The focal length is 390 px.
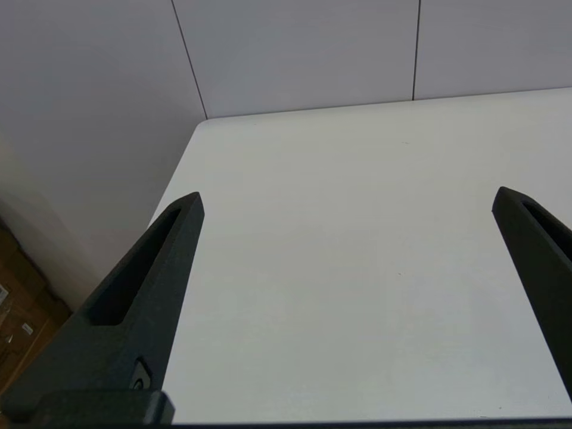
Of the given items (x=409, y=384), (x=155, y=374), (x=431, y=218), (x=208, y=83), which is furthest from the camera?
(x=208, y=83)

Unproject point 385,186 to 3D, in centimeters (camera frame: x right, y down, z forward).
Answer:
(13.9, -3.9, 52.1)

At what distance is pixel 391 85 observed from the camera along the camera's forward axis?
27.43 inches

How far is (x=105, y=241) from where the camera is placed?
3.317ft

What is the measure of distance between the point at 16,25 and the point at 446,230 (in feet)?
2.449

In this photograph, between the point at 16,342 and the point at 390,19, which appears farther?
the point at 16,342

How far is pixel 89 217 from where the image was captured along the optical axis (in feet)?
3.145

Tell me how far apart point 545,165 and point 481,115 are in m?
0.167

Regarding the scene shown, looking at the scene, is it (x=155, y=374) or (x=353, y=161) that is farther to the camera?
(x=353, y=161)

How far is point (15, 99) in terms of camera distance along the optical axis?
0.763 metres

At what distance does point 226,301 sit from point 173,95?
0.477m

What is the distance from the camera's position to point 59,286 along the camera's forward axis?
4.146 ft

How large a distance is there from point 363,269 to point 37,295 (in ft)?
3.756

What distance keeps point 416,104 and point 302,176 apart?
292mm

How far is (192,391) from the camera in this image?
0.337 metres

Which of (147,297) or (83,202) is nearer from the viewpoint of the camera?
(147,297)

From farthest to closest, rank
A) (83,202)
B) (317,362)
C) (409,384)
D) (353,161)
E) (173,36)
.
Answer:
(83,202) → (173,36) → (353,161) → (317,362) → (409,384)

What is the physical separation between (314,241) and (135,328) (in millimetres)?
385

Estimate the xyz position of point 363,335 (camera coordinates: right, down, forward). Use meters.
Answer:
(0.073, 0.113, 0.352)

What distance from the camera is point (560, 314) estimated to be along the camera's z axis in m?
0.083

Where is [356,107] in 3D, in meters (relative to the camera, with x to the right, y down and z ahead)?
(0.134, -0.201, 0.714)

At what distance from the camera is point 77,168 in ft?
2.827

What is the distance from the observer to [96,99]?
29.60 inches
